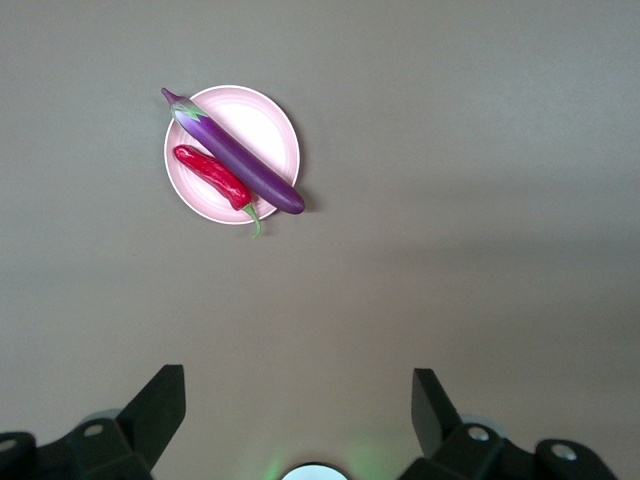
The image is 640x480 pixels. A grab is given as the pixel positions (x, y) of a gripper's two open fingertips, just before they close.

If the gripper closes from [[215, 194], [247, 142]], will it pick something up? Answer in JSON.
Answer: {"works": true}

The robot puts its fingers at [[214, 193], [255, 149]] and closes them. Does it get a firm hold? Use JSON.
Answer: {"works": true}

